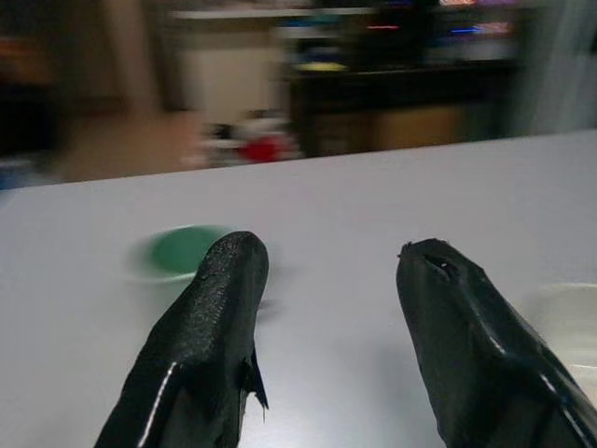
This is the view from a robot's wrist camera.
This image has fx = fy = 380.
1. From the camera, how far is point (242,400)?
approx. 0.069 meters
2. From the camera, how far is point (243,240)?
approx. 0.094 meters
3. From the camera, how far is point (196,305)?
approx. 0.065 meters
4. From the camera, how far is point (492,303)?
approx. 0.067 meters
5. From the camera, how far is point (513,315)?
approx. 0.065 meters
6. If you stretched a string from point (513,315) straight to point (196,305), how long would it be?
approx. 0.054 meters
